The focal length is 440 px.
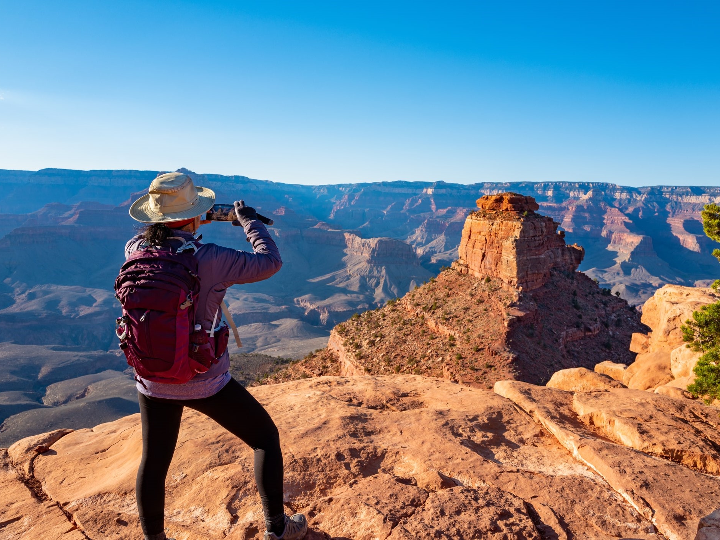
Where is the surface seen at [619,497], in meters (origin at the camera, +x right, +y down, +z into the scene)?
(2.34, 2.05, 3.91)

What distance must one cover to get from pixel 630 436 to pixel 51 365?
65.4 metres

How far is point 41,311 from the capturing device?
256ft

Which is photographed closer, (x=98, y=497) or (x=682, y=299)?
(x=98, y=497)

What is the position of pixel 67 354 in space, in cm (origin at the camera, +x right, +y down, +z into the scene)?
(-3821, 1106, 5824)

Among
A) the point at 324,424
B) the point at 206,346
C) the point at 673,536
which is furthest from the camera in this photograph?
the point at 324,424

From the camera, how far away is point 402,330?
24.0 meters

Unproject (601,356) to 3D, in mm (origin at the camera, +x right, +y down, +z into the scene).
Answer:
(12471, 4444, 22366)

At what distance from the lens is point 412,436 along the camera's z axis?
5.03 m

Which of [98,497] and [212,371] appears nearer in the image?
[212,371]

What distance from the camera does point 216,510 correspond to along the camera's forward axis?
12.5ft

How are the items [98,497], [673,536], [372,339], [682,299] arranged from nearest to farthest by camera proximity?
[673,536] → [98,497] → [682,299] → [372,339]

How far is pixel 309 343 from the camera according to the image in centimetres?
6718

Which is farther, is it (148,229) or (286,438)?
(286,438)

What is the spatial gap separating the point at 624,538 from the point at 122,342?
3952mm

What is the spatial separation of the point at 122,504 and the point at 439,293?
74.8 ft

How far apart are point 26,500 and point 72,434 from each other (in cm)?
190

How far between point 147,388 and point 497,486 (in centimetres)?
313

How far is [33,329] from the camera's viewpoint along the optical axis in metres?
71.6

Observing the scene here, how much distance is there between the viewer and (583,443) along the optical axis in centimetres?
479

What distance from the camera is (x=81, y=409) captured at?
125 ft

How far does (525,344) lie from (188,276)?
20.2 m

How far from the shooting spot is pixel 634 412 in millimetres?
5651
